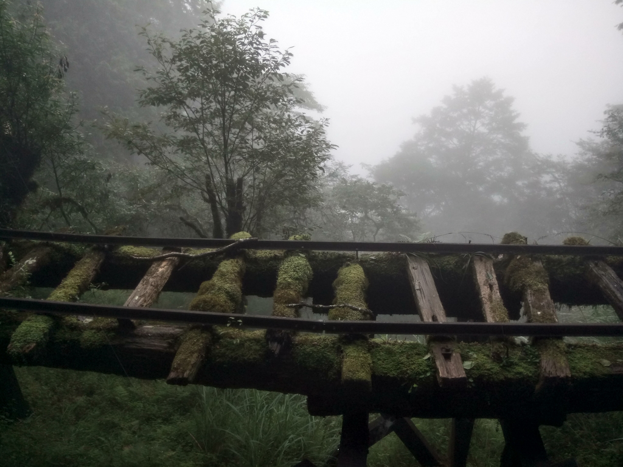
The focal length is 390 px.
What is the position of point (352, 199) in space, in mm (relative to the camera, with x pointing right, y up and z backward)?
(1457, 1220, -13828)

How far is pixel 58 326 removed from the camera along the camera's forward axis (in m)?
3.50

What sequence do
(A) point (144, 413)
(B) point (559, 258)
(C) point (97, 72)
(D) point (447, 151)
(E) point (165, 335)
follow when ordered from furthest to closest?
(D) point (447, 151) > (C) point (97, 72) > (A) point (144, 413) > (B) point (559, 258) > (E) point (165, 335)

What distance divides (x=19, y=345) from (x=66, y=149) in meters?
6.84

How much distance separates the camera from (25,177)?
7.91 metres

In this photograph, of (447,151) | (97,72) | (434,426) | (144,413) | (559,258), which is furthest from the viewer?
(447,151)

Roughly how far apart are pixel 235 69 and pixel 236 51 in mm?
340

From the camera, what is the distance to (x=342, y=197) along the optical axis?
14258mm

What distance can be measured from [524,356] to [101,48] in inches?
811

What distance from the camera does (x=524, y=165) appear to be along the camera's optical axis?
26.7 m

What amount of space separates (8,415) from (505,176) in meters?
28.3

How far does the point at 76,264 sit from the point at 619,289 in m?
5.71

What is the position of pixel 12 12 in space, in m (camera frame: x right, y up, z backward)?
(-8.75, 6.47, -11.40)

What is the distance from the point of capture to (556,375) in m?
2.83

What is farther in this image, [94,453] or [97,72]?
[97,72]

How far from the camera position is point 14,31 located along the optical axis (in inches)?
302

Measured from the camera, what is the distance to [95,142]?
15.1 metres

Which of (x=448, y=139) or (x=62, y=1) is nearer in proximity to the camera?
(x=62, y=1)

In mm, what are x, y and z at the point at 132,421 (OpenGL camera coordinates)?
(-2858, -3003, -6215)

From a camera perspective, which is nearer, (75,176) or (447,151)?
(75,176)

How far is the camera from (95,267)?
176 inches

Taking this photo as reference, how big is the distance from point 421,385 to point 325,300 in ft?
7.34

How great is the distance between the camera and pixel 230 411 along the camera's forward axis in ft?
19.9
